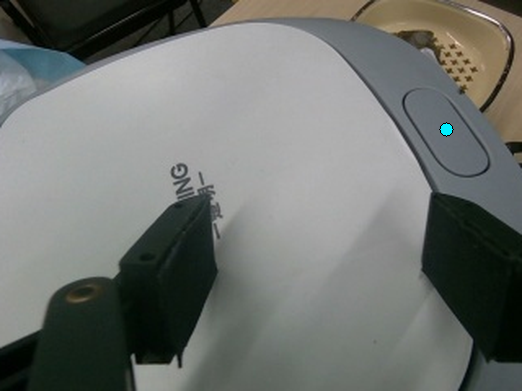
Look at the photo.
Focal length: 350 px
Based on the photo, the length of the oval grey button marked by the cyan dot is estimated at 39 millimetres.
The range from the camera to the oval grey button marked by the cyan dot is 129 millimetres.
